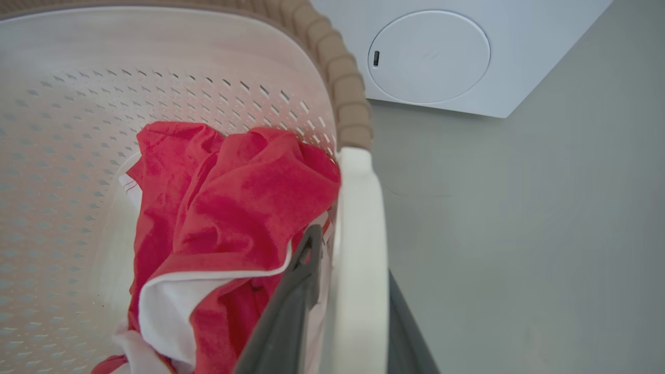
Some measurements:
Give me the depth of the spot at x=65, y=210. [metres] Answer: ~0.219m
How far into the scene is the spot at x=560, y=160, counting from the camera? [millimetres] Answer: ~207mm
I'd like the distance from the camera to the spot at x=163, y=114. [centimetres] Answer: ~20.5cm
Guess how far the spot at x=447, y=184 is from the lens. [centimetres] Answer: ~21.9cm
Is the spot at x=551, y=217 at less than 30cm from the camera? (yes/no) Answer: Yes
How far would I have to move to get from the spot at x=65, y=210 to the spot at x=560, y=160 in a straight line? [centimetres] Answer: ~43.2cm
